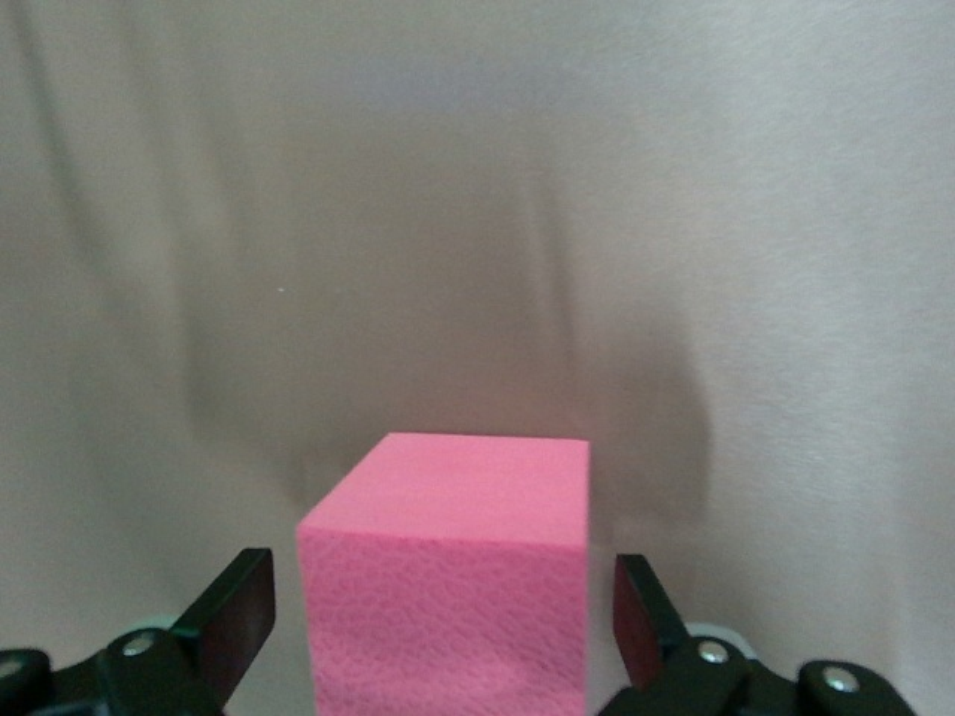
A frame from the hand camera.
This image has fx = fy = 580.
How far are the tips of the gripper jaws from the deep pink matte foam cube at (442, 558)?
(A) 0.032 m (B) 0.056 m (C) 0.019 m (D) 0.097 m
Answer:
(B) 0.056 m
